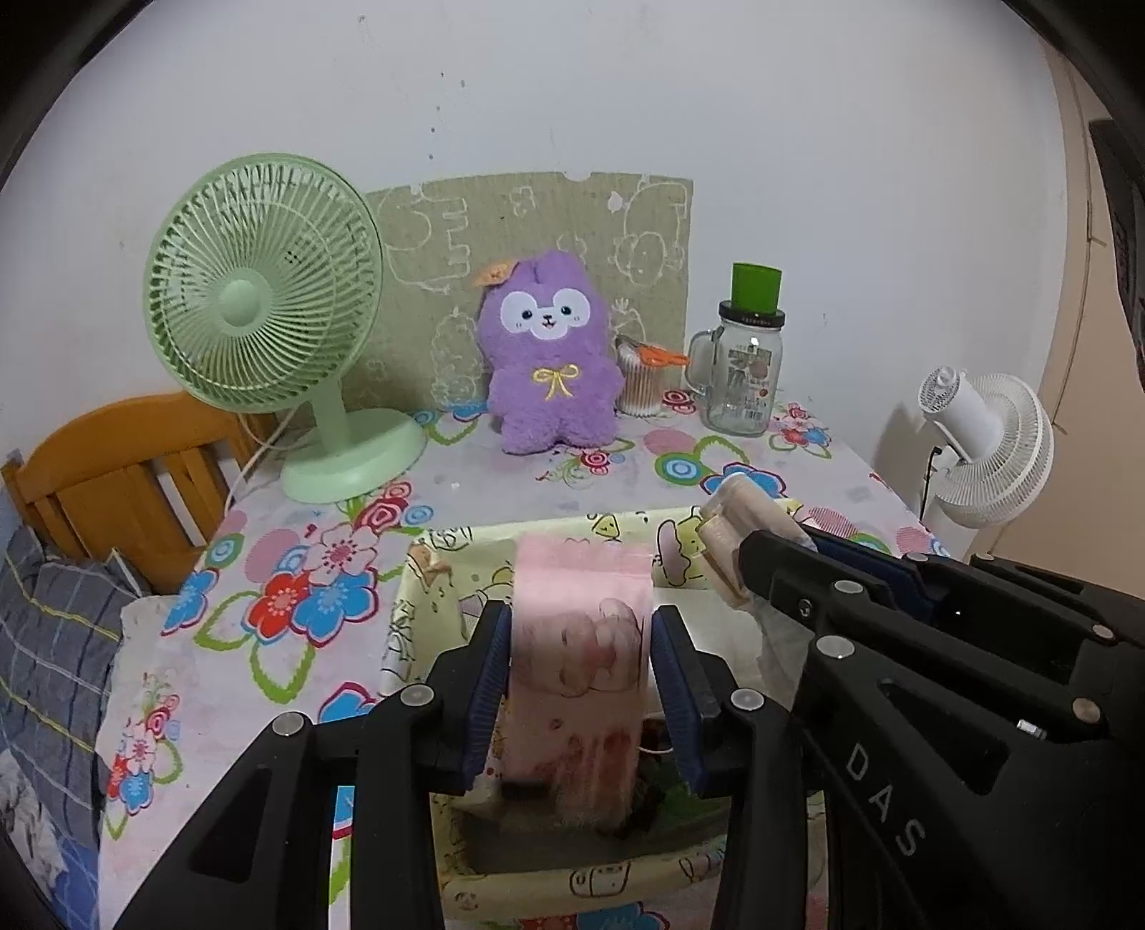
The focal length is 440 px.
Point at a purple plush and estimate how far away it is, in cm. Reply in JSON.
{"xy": [542, 324], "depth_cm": 40.5}
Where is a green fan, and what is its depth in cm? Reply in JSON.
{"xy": [264, 266], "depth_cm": 21.5}
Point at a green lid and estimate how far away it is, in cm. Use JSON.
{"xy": [753, 282], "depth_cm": 37.2}
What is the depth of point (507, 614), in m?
0.113
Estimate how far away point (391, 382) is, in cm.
50.8
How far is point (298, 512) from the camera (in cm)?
36.7
